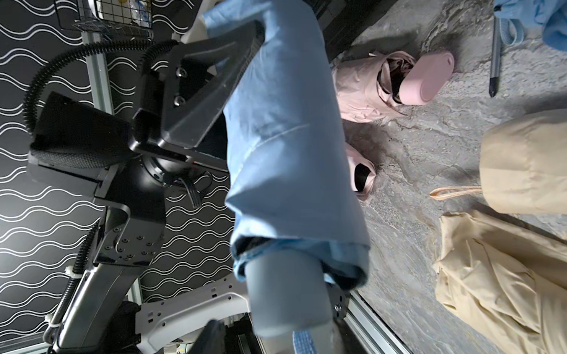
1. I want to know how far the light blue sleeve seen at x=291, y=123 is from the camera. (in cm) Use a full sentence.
From the lens, the light blue sleeve seen at x=291, y=123 is about 11.1 centimeters away.
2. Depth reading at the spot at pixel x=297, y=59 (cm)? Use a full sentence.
The scene depth at the spot at pixel x=297, y=59 is 12.6 centimeters.
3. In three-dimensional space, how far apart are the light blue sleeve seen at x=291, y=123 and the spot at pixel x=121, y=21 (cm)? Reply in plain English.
Straight-line distance, the light blue sleeve seen at x=291, y=123 to the spot at pixel x=121, y=21: 45.0 centimeters.
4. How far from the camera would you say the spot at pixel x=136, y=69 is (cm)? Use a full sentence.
The spot at pixel x=136, y=69 sits 54.9 centimeters from the camera.
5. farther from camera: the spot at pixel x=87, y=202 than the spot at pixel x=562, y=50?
Yes.
